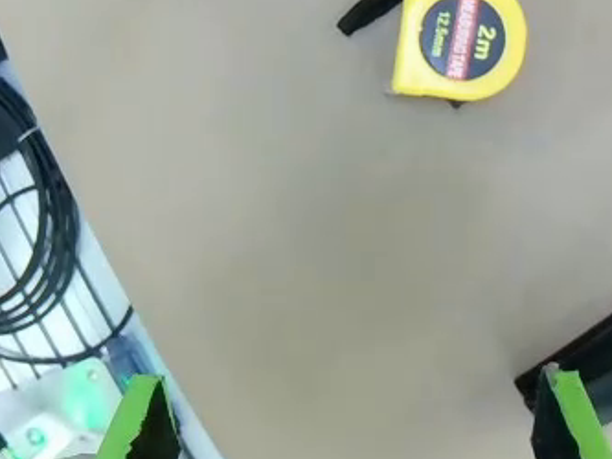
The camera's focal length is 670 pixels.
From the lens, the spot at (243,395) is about 351 millimetres away.
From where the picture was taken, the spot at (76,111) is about 330 millimetres away.
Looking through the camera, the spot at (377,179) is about 319 millimetres away.
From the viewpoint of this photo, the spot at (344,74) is 311 millimetres away.
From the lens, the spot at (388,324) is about 334 millimetres away.
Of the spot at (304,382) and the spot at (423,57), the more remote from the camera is the spot at (304,382).
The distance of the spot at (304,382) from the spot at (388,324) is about 55 millimetres.
